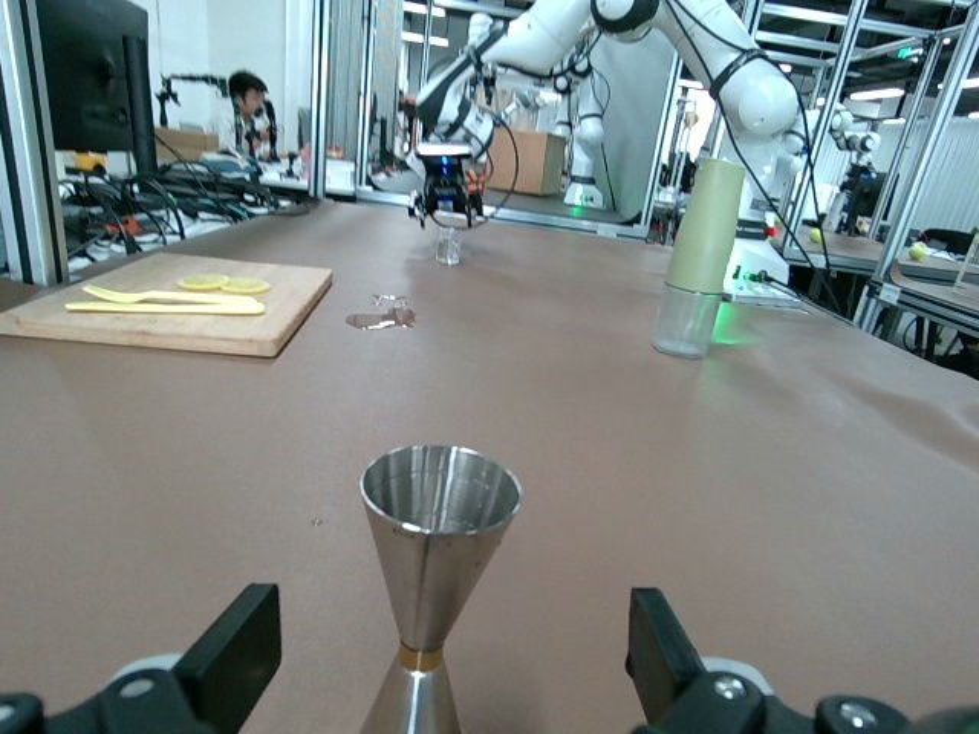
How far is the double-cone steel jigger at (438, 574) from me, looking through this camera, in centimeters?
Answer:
16.1 cm
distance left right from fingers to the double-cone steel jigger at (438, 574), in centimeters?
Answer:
left 0.5 cm
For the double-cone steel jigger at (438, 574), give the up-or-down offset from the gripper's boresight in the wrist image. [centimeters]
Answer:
up 0.8 cm
